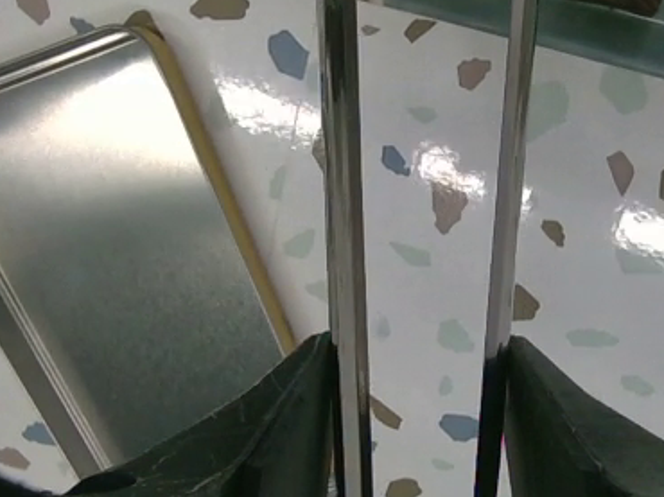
[request] The tray near (x=58, y=180) left of the hand? Return a boolean.
[reply] True
[request] If the gripper travels 20 cm the way it's pointing, do its fingertips pass the point level with the tray near (x=58, y=180)? Return a boolean.
[reply] True
